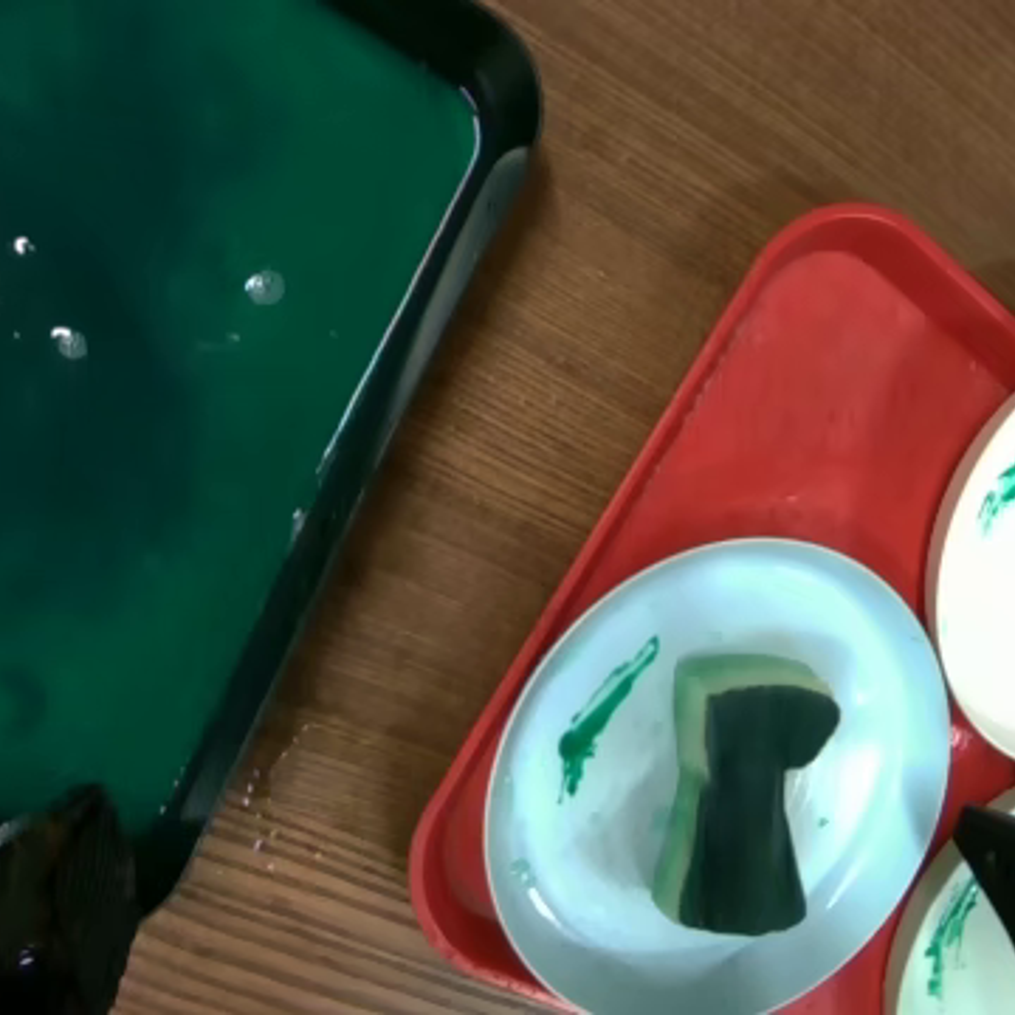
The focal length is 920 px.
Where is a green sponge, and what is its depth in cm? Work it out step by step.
Pixel: (751, 703)
Edge pixels: (731, 930), (761, 655)
Apparent size = √((761 - 731)² + (930 - 655)²) = 277 px
Physical size ≈ 9.4 cm
Depth = focal length · physical size / apparent size = 920 · 9.4 / 277 = 31.2 cm
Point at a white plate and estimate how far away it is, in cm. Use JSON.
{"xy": [776, 596], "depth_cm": 33.6}
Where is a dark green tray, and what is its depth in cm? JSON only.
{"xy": [1, 593], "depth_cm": 25.5}
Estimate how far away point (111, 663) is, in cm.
26.7
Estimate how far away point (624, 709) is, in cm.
32.4
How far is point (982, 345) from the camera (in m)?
0.350
